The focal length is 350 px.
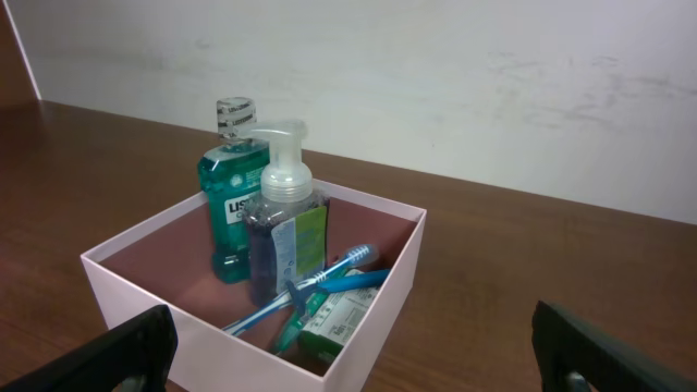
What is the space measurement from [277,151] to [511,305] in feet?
0.889

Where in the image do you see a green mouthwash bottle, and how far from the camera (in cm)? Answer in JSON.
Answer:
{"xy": [228, 201], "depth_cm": 30.9}

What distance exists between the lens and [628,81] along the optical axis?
1.570 feet

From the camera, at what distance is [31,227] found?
421 mm

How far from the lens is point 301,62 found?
0.626 meters

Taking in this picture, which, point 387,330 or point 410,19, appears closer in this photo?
point 387,330

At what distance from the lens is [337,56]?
1.967ft

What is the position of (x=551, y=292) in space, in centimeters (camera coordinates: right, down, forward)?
(21.7, 10.2, 36.8)

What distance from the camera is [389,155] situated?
64.3 cm

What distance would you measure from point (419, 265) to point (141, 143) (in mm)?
584

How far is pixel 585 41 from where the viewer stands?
1.550 feet

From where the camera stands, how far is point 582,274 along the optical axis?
397 millimetres

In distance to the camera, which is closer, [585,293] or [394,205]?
[394,205]

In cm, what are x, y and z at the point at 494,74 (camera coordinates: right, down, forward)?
(22.7, -18.3, 53.4)

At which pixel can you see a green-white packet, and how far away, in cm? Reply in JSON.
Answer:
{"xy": [340, 320], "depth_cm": 28.8}

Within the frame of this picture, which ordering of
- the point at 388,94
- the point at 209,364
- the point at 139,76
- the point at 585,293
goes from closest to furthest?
the point at 209,364
the point at 585,293
the point at 388,94
the point at 139,76

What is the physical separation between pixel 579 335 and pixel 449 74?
21.28 inches

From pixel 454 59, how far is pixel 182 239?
0.461 meters

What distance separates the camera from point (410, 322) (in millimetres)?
323
